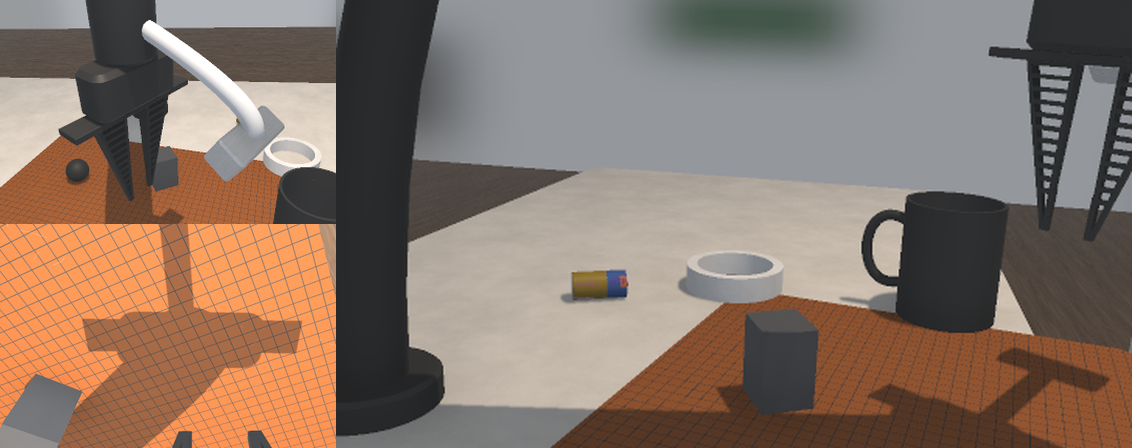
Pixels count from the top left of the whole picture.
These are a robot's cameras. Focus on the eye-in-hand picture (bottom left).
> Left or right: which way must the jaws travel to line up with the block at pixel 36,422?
left
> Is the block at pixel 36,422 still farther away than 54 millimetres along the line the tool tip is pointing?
yes
